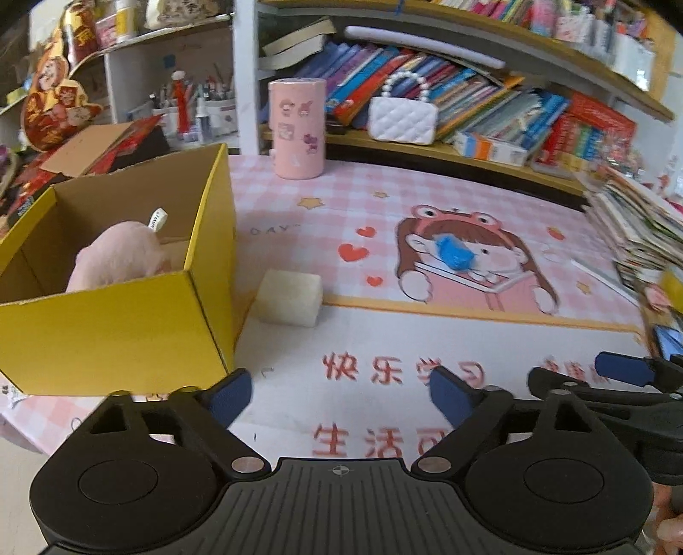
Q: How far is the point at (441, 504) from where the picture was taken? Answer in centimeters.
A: About 4.7 cm
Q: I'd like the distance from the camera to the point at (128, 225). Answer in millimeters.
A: About 221 mm
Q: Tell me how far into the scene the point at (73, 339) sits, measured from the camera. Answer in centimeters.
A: About 15.1 cm
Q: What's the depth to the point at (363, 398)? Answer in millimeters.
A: About 230 mm
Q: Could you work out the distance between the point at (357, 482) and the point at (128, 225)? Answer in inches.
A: About 10.5 in
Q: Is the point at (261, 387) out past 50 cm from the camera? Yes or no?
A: No
